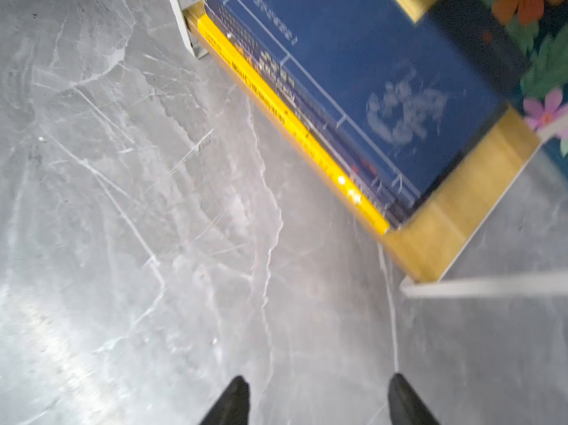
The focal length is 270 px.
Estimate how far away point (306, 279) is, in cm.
23.7
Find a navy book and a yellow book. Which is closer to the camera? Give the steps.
Navy book: at (407, 101), depth ≈ 17.7 cm
Yellow book: at (216, 38), depth ≈ 20.6 cm
Compare the depths: 17.7 < 20.6
Answer: navy book
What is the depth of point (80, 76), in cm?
22.8
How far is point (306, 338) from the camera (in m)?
0.228
